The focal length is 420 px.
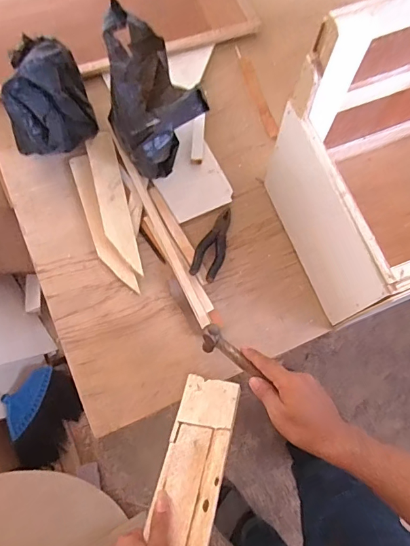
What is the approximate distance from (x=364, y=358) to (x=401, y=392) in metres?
0.151

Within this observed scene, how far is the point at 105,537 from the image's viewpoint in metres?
1.103

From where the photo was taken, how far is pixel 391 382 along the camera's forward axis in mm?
1353

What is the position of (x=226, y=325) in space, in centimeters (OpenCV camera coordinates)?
(3.5, 8.6, 69.3)

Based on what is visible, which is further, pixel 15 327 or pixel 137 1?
pixel 15 327

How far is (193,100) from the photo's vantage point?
0.598 metres

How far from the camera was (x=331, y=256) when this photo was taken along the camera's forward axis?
606mm

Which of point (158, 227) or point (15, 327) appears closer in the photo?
point (158, 227)

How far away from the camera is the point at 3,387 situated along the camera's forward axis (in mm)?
1139

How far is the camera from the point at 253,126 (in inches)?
31.54

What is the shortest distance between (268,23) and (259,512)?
4.139ft

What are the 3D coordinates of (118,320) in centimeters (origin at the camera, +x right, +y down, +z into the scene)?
(-14.3, 7.8, 69.3)

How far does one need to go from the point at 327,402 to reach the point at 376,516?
23.1 cm

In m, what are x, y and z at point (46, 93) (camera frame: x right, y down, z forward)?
(-0.254, -0.287, 0.676)

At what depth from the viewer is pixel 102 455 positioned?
126.7cm

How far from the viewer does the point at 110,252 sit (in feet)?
2.319

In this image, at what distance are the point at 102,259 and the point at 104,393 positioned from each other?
220mm

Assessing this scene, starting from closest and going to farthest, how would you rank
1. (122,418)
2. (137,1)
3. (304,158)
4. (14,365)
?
(304,158)
(122,418)
(137,1)
(14,365)

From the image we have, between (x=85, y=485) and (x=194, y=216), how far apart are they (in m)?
0.821

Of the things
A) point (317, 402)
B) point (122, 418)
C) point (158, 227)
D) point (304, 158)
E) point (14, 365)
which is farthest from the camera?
point (14, 365)

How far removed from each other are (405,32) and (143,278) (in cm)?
50.5

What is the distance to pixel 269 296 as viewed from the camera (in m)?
0.714

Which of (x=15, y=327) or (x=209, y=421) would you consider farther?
(x=15, y=327)
